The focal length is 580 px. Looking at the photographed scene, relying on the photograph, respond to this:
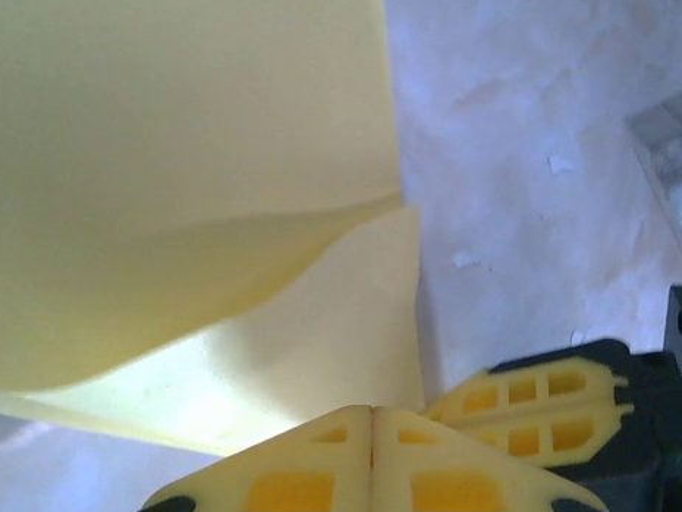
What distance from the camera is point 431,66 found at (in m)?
0.143

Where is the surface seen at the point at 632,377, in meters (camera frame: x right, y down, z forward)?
(0.072, 0.030, 0.139)

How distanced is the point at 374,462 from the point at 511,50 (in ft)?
0.426

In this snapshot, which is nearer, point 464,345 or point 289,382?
point 289,382

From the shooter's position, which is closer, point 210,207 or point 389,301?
point 210,207

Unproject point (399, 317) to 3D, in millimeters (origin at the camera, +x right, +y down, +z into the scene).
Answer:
(16, 16, 154)

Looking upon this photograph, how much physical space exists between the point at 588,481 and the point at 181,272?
0.296 feet

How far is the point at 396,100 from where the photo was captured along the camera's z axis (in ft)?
0.454

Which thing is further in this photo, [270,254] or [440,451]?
[270,254]

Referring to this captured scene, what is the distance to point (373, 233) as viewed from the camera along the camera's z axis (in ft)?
0.468

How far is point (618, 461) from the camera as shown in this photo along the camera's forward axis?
11.5cm

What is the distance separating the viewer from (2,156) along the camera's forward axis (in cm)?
9.1

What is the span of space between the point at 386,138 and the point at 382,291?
0.127 feet

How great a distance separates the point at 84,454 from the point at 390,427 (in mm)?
62

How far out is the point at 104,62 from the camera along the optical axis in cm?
9.7

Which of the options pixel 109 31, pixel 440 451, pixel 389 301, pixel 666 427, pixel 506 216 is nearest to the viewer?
pixel 440 451

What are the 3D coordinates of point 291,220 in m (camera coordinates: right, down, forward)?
(-0.011, -0.008, 0.127)

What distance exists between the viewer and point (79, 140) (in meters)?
0.097

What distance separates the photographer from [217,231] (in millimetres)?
117

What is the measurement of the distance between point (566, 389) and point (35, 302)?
0.126m

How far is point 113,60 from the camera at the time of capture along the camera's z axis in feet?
0.321

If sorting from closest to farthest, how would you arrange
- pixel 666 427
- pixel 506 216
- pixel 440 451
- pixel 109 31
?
pixel 440 451 < pixel 109 31 < pixel 666 427 < pixel 506 216

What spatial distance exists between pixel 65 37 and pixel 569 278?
0.579 feet
